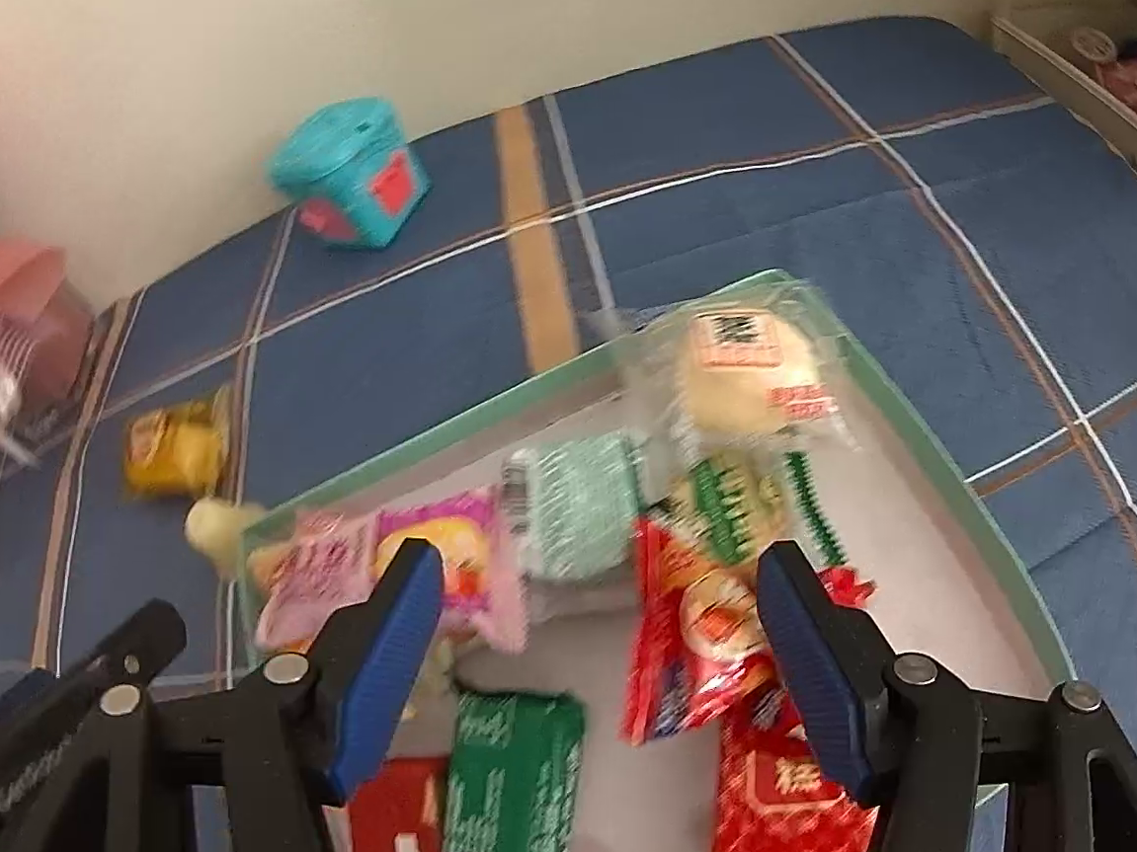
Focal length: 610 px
Someone told to hand over the right one of the dark green packet at pixel 520,789 and the red packet at pixel 781,809, as seen in this photo, gives the dark green packet at pixel 520,789. Was that wrong?
Yes.

Is it untrue that the red packet at pixel 781,809 is not right of the pink packet at pixel 464,548?
Yes.

